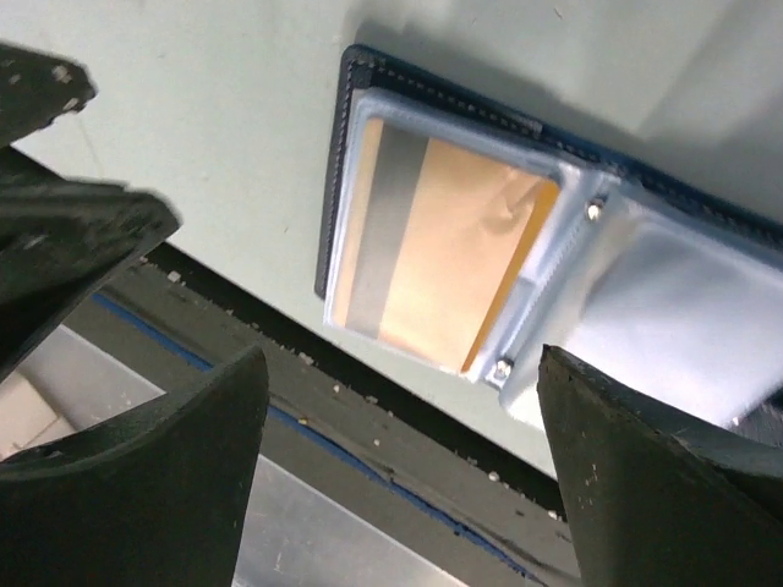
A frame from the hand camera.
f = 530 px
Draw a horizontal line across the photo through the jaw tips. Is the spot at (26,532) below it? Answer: Yes.
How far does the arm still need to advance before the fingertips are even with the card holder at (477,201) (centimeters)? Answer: 3.0
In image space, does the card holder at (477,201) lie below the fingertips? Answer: No.
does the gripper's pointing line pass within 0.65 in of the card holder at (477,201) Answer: No.
